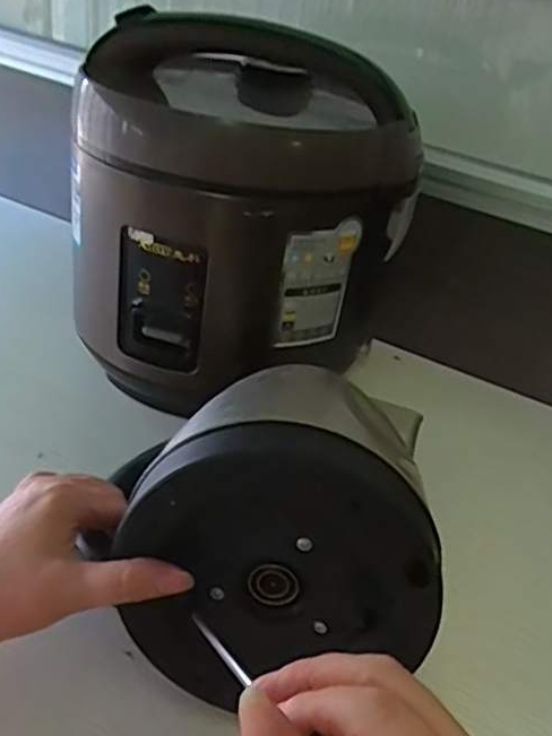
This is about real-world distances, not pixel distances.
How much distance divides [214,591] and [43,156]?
0.905 m

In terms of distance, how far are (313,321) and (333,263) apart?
46 millimetres

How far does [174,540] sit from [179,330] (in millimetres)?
220

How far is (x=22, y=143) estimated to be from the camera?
1018mm

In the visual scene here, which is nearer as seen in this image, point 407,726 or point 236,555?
point 407,726

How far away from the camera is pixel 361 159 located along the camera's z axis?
1.588 ft

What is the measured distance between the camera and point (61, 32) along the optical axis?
4.280 ft

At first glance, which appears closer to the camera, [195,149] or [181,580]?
[181,580]

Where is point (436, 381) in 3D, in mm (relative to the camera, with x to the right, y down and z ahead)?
(160, 14, 681)

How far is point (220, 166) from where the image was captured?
48.0 centimetres

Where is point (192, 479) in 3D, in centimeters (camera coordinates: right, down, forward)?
(-3.5, 4.8, 28.5)

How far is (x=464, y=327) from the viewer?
2.326ft

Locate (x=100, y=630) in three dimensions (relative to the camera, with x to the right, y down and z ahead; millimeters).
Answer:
(-97, 144, 363)

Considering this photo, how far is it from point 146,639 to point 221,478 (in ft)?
0.323

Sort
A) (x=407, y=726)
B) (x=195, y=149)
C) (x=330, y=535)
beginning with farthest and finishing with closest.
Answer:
1. (x=195, y=149)
2. (x=330, y=535)
3. (x=407, y=726)

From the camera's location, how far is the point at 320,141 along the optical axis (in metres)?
0.486

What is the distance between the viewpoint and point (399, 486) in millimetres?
284

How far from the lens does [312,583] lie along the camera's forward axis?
30.9 cm

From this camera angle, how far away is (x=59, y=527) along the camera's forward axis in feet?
1.027

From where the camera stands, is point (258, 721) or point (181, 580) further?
point (181, 580)

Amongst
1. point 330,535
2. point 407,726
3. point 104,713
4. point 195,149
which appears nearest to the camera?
point 407,726

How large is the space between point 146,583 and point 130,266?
0.254 meters

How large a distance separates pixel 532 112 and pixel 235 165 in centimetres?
110.2
